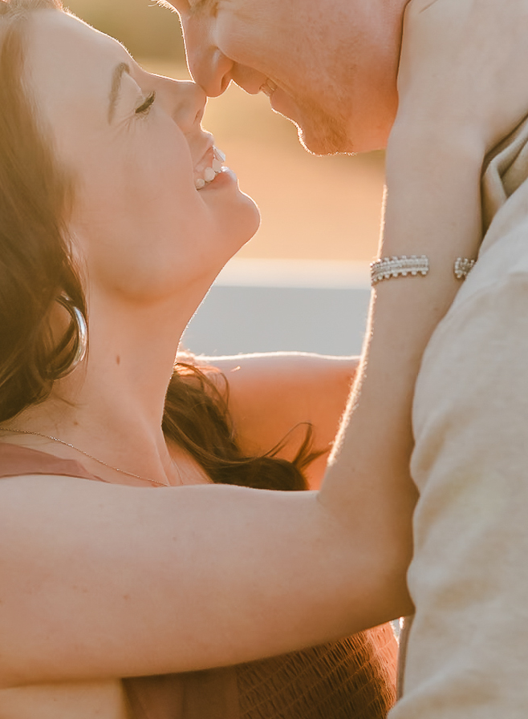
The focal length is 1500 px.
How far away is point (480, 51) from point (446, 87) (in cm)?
5

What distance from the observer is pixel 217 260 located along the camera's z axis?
72.0 inches

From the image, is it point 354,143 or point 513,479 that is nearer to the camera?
point 513,479

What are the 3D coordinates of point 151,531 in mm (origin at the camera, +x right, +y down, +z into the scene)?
(-114, 174, 1516)

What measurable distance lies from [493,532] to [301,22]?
0.65 metres

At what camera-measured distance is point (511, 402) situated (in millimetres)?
1193

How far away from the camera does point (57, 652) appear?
4.91 feet

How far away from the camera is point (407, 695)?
1280mm

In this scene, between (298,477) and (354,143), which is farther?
(298,477)

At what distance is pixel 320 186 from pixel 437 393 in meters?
17.0

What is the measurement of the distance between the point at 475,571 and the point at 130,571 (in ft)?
1.38

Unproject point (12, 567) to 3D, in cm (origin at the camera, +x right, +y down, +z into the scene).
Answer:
(-25, 21, 151)

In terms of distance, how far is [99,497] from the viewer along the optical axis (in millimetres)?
1550

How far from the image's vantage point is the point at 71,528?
4.98 feet

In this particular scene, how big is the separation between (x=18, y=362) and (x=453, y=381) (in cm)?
65

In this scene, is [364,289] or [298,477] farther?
[364,289]

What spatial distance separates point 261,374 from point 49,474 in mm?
641

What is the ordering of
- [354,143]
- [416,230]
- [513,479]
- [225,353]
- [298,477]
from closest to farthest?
[513,479] < [416,230] < [354,143] < [298,477] < [225,353]

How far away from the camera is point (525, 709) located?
3.97 feet

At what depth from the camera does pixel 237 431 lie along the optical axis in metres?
2.16

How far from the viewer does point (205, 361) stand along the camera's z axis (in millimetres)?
2208

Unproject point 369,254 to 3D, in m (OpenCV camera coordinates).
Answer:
(1.04, -1.04, 14.78)

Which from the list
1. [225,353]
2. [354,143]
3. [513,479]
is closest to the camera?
[513,479]
